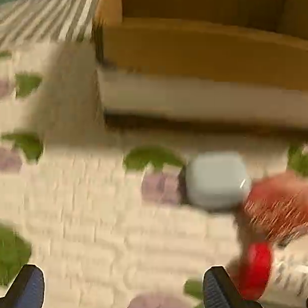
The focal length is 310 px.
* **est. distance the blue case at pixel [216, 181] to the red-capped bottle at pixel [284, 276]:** 9 centimeters
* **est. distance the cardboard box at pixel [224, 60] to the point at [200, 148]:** 8 centimeters
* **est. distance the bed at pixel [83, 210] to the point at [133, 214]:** 4 centimeters
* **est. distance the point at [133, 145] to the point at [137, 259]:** 11 centimeters
